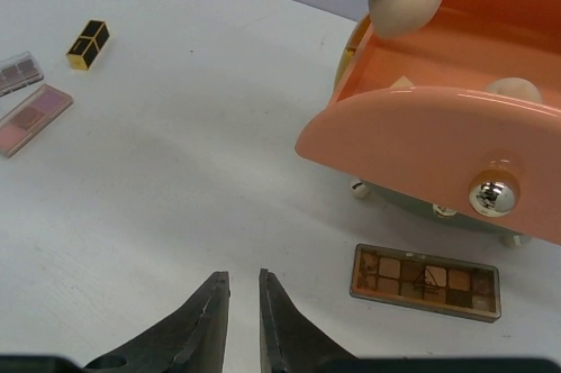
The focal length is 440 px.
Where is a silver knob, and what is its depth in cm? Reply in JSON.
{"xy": [492, 198], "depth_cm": 20.8}
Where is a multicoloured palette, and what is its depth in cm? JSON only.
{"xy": [390, 276], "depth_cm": 40.1}
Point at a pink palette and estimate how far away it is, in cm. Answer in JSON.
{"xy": [45, 103], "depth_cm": 53.0}
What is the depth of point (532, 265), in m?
0.409
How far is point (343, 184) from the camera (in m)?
0.464
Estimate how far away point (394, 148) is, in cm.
22.8
